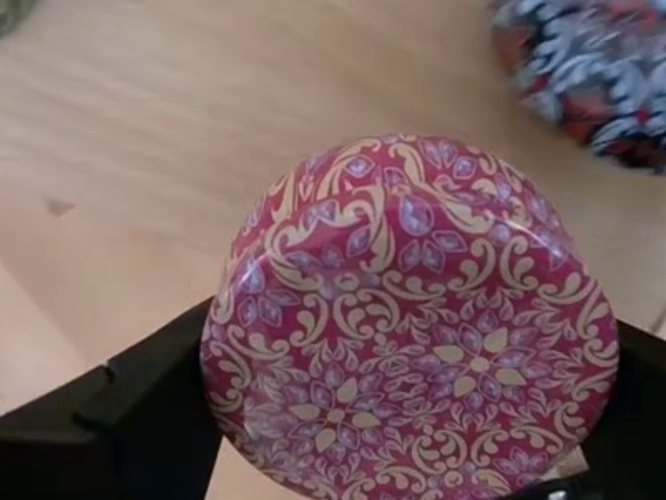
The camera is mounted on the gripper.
The distance from the camera to pixel (580, 392) is 8.0 cm.
Seen from the camera, pixel (369, 44) lies further off than pixel (467, 329) by about 4.9 cm.
Seen from the camera, of pixel (372, 323) and pixel (218, 191) the further one is pixel (218, 191).
Relative to the camera, pixel (40, 7) sits at a depth of 12.7 cm.
Pixel (78, 161) has a depth from the camera of 14.1 cm.
The straight-line distance between pixel (372, 323) and pixel (369, 44) is 7.6 cm.
